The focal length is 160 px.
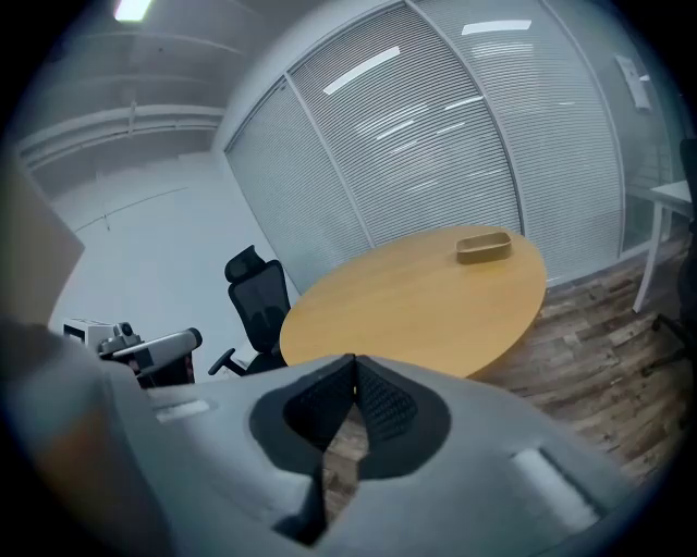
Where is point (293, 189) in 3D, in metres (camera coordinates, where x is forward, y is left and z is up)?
(1.414, 0.538, 0.830)

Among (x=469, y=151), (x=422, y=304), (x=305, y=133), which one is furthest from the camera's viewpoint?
(x=305, y=133)

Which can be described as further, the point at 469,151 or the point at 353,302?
the point at 469,151

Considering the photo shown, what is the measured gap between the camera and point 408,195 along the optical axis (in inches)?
43.57

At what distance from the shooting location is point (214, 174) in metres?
1.395

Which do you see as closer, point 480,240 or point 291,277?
point 480,240

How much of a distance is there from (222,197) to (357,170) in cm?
152.5

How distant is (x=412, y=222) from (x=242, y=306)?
1510 millimetres

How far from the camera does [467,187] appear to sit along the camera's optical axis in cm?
92.1

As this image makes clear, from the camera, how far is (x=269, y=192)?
152.3 centimetres

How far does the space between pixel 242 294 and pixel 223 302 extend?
1.258 feet

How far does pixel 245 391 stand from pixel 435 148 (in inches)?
54.70

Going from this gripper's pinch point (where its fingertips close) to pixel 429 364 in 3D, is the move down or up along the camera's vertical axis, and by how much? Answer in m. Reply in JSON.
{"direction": "down", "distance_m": 0.101}

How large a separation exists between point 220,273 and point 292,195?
1041mm

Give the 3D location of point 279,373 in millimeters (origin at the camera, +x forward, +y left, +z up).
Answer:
(73, 36, -49)

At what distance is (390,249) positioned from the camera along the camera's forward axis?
1021mm

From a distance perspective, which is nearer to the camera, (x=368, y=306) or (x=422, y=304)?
(x=422, y=304)

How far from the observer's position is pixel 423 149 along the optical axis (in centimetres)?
91.4

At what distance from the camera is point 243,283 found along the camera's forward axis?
1184 millimetres

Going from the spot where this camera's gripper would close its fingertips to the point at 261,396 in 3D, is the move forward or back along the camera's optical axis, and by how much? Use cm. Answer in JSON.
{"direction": "back", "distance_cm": 5.4}

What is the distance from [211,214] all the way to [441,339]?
2104 millimetres

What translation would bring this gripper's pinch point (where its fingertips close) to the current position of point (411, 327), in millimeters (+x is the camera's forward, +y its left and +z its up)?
(250, -147, -64)

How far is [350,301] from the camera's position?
61.8 centimetres

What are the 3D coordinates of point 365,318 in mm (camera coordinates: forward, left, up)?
(476, -45, -122)

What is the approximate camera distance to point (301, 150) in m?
1.194

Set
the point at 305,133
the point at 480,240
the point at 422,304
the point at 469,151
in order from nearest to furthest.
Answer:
the point at 422,304, the point at 480,240, the point at 469,151, the point at 305,133

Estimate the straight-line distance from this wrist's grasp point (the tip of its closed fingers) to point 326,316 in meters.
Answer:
0.499
